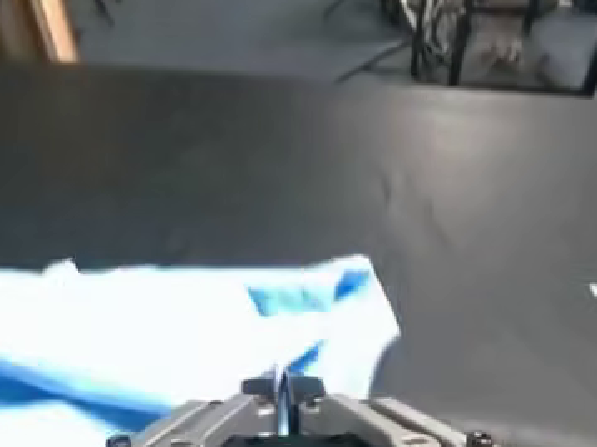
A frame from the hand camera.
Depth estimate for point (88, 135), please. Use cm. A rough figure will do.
44 centimetres
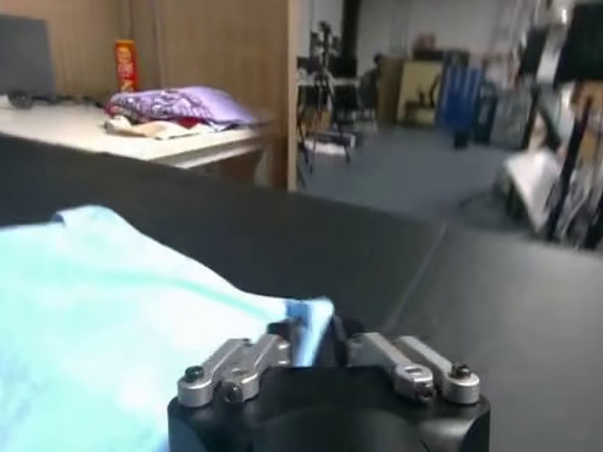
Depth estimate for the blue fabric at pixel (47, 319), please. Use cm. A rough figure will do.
23 centimetres
